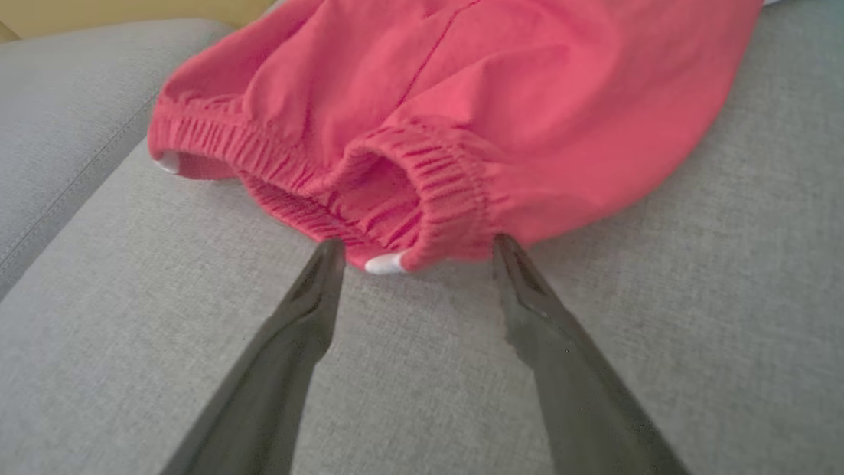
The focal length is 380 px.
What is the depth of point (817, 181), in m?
0.122
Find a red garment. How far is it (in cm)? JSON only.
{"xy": [472, 93], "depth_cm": 12.7}
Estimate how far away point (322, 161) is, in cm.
14.5
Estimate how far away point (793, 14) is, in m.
0.162
